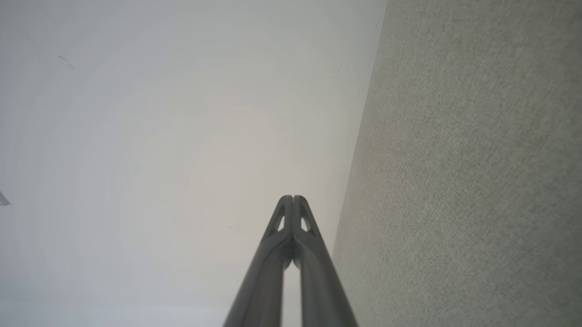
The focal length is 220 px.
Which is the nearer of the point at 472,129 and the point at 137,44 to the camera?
the point at 472,129

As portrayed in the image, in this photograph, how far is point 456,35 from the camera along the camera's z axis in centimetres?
16.3

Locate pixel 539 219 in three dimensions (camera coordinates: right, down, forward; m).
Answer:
(0.127, 0.029, 0.109)

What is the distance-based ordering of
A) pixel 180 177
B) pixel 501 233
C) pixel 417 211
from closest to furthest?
1. pixel 501 233
2. pixel 417 211
3. pixel 180 177

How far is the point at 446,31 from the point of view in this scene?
0.173 meters

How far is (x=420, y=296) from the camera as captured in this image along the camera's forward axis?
202 mm

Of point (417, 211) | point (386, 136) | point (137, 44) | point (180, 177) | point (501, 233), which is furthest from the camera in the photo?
point (180, 177)

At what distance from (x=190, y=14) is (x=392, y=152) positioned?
0.455 meters

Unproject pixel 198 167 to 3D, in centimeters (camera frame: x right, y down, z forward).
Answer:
(-22.7, 1.3, 56.4)

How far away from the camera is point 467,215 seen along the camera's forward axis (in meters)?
0.154

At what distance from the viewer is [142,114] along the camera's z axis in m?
0.490

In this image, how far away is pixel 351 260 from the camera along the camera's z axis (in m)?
0.402

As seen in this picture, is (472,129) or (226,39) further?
(226,39)

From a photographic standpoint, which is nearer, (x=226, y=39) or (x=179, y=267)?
(x=226, y=39)

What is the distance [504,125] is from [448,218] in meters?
0.079

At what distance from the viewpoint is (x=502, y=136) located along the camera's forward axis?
12.8 centimetres

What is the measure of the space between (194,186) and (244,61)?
336mm

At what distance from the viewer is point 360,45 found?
0.486 meters

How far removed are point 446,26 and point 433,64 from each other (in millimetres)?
29

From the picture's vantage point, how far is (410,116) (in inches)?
8.77

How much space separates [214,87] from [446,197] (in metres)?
0.472

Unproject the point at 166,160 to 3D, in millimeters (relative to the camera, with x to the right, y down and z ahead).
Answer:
(-299, -7, 543)

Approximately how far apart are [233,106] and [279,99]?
0.108m
